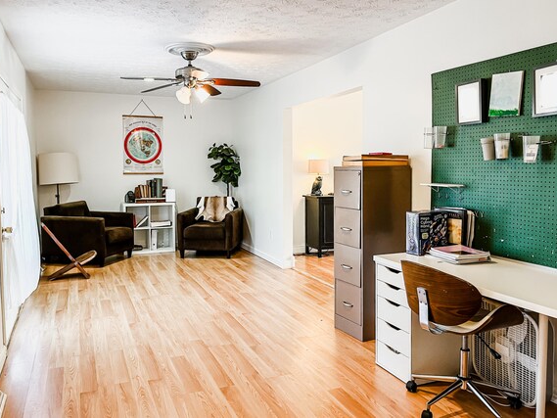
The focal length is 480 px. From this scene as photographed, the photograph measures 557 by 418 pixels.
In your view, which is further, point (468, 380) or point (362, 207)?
point (362, 207)

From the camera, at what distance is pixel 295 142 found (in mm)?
7004

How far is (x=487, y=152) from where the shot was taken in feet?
9.75

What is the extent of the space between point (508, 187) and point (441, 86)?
89 cm

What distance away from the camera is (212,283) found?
5421 millimetres

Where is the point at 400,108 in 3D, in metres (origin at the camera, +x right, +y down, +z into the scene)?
(0.96, -0.79, 3.81)

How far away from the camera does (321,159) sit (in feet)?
23.3

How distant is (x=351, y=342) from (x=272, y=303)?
3.82 feet

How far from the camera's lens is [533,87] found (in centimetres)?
271

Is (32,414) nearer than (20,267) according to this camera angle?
Yes

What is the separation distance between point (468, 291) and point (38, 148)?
21.5ft

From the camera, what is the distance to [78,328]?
3.90 m

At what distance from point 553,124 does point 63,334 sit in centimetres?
367

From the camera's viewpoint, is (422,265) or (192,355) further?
(192,355)

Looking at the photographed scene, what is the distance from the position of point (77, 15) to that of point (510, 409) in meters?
3.82

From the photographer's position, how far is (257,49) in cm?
461

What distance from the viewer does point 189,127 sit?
7882mm

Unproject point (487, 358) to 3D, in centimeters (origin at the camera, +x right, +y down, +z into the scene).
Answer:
(127, 91, 295)

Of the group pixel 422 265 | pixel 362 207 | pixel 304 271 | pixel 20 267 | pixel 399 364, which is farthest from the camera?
pixel 304 271

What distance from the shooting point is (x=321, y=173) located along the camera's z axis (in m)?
7.02

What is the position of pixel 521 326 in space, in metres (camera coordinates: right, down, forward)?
(1.36, 0.66, 2.72)

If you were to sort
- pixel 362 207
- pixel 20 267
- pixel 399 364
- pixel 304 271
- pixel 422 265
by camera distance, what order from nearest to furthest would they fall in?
1. pixel 422 265
2. pixel 399 364
3. pixel 362 207
4. pixel 20 267
5. pixel 304 271

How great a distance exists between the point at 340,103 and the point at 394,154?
3505 millimetres
